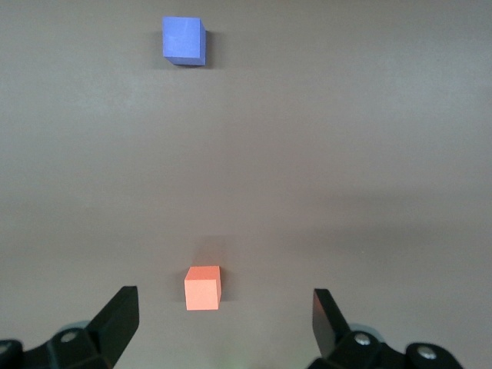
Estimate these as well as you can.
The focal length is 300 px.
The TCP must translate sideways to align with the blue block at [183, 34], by 89 millimetres left.
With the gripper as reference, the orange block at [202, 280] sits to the left.
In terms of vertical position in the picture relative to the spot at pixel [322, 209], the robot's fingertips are further down.
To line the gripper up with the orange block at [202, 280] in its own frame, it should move 71 millimetres left and 166 millimetres down.
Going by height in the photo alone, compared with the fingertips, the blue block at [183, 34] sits higher.
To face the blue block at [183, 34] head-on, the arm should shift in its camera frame up.
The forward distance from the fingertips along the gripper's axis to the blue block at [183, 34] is 341 millimetres.
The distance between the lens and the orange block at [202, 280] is 562 millimetres.
